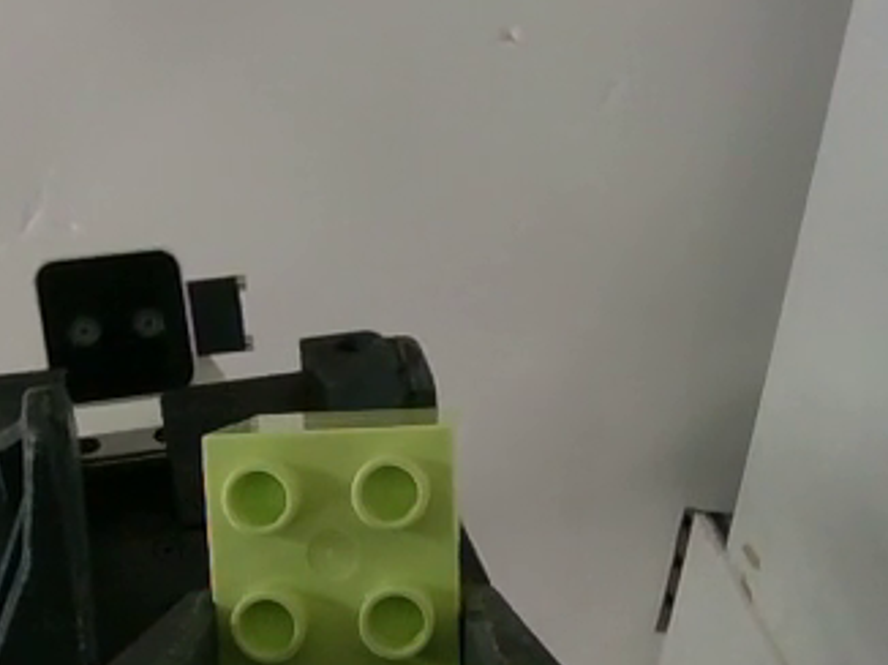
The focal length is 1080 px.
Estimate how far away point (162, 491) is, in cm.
26.4
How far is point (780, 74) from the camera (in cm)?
61.0
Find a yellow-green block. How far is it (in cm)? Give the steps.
Pixel: (333, 584)
Edges: (214, 586), (459, 578)
Size in pixels = sqrt((459 - 214)^2 + (586 - 578)^2) = 245 px
True size: about 3.1 cm
Depth = focal length * true size / size in pixels = 1080 * 3.1 / 245 = 13.7 cm
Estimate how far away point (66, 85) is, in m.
0.63
